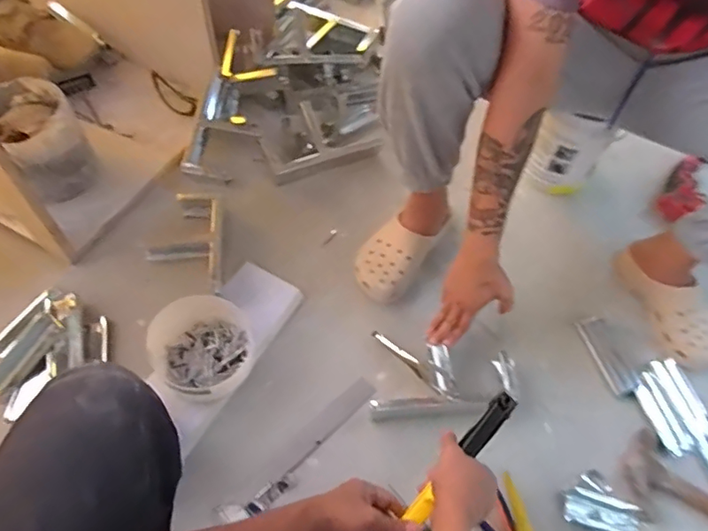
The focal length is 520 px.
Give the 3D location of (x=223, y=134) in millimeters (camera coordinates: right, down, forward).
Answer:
(-266, -266, 1070)

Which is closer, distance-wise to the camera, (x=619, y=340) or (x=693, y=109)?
(x=693, y=109)

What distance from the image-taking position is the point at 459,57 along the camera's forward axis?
653 millimetres

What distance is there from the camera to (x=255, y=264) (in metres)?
0.932

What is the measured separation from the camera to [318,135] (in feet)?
3.726

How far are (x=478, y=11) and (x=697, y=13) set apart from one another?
317 millimetres

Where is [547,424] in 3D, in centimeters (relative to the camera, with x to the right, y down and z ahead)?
(31.0, 25.5, 82.7)

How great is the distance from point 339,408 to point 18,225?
26.08 inches

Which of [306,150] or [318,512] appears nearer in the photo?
[318,512]

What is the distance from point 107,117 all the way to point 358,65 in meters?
0.556

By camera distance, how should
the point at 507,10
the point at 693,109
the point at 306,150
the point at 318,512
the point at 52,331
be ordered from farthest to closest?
the point at 306,150
the point at 52,331
the point at 693,109
the point at 507,10
the point at 318,512

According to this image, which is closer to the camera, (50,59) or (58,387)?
(58,387)

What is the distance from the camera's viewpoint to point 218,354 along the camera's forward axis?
2.753 ft

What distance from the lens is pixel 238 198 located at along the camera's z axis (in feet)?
3.351

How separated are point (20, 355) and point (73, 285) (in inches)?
5.72

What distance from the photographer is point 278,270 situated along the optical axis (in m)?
0.940

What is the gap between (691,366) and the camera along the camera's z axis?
0.877 meters

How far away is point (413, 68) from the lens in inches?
25.83

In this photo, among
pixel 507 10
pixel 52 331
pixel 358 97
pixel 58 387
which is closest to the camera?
pixel 58 387

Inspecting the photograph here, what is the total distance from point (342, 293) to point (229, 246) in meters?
0.219

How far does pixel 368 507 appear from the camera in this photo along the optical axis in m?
0.575

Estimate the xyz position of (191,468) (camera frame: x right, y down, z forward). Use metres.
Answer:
(-0.230, 0.288, 0.745)

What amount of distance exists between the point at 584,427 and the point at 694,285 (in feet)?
1.072
